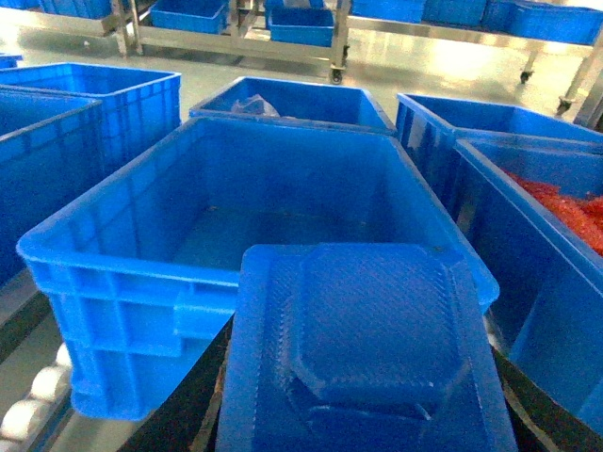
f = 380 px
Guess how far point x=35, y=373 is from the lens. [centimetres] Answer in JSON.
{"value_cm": 36.6}
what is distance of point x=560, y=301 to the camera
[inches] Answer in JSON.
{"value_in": 13.0}
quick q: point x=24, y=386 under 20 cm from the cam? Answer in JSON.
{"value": false}
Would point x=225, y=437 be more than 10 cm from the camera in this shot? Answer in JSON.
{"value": false}
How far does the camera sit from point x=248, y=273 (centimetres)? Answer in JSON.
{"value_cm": 7.3}
